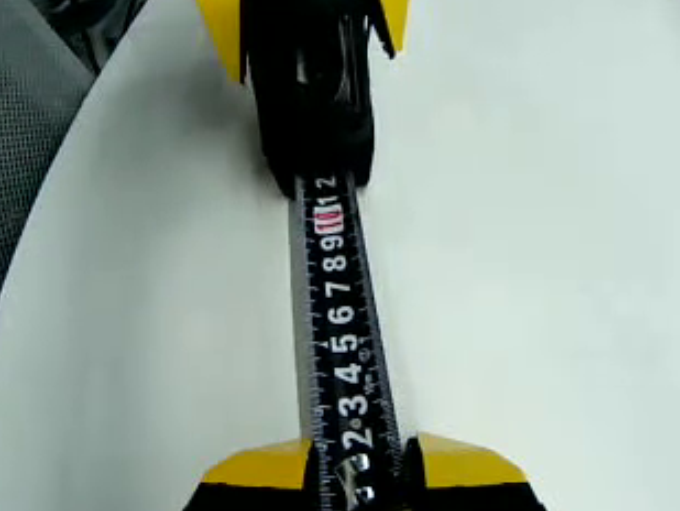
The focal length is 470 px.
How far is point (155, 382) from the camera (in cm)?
14.0
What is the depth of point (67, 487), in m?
0.114
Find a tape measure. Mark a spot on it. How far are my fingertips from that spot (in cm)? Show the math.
Where the fingertips would meet: at (365, 435), depth ~ 12.5 cm
Tape measure: at (355, 428), depth ~ 12.0 cm
Forward = object depth - fingertip depth = 12.0 - 12.5 = -0.5 cm
Right of the fingertips ~ -0.3 cm
Down from the fingertips ~ -0.5 cm
Total distance = sqrt(forward**2 + right**2 + down**2) = sqrt((-0.5)**2 + (-0.3)**2 + (-0.5)**2) = 0.8 cm
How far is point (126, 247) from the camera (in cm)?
18.0
